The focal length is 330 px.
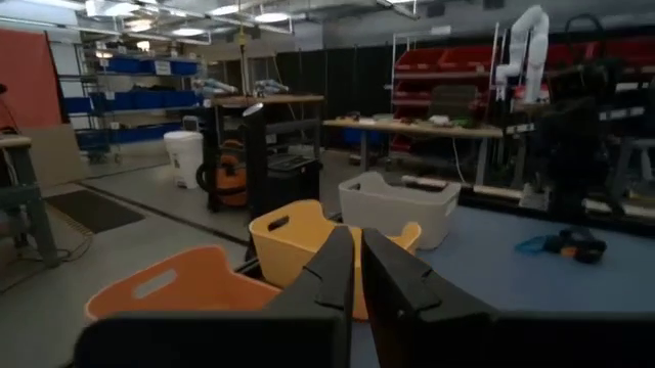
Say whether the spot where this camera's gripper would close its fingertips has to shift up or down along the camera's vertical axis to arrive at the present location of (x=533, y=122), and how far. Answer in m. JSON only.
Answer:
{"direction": "up", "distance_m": 0.123}

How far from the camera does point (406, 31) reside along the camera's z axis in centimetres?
415.0

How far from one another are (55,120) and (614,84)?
4.746m

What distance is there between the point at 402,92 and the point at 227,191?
2106 mm

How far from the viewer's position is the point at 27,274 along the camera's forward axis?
80.32 inches

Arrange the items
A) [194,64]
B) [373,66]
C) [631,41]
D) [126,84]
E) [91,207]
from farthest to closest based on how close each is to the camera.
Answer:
[194,64] > [126,84] > [373,66] > [91,207] > [631,41]

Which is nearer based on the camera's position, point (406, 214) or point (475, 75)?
point (406, 214)

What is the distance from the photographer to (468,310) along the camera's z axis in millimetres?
57

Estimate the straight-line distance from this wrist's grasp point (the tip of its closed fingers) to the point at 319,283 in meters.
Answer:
0.044

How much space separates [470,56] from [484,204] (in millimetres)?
2943

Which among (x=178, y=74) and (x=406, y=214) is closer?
(x=406, y=214)

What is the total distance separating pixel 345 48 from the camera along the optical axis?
424.9cm

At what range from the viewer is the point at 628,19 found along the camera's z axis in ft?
10.007

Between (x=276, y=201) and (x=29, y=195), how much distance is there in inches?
60.77

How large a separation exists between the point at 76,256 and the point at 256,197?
133.8 cm

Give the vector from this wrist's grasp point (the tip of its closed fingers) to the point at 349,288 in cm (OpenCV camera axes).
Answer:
(-0.6, 0.3, -3.9)

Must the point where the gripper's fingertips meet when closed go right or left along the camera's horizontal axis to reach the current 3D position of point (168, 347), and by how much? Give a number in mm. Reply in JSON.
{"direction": "left", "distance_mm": 28}

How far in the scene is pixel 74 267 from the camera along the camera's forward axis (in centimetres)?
211.3

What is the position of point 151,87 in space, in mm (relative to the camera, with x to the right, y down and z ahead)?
(-2548, -1429, 4713)

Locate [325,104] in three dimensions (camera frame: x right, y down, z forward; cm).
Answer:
(-5.4, -113.0, 455.3)

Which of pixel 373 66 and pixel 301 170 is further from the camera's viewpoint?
pixel 373 66

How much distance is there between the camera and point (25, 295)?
1.832 meters

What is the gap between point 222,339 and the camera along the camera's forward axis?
0.036 metres

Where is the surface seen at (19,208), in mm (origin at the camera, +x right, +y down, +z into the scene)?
(-2073, 141, 2194)

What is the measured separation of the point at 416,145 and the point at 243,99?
181.1 cm

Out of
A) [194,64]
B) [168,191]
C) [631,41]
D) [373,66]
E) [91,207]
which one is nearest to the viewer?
[631,41]

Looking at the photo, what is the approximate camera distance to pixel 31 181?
206.7cm
